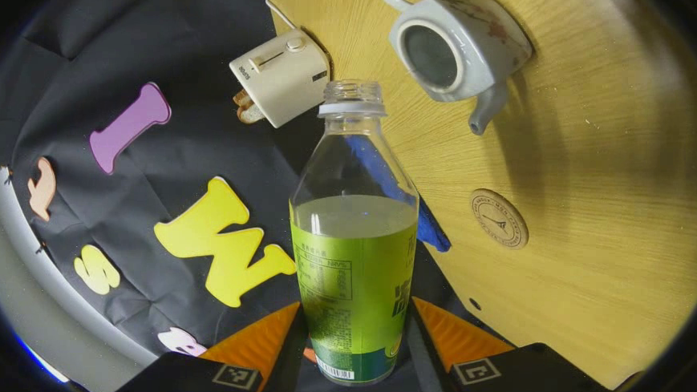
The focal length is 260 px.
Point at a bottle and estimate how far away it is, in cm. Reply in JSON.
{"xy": [354, 207], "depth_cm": 9.4}
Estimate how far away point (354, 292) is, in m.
0.096
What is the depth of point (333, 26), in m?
0.292
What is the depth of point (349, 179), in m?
0.097
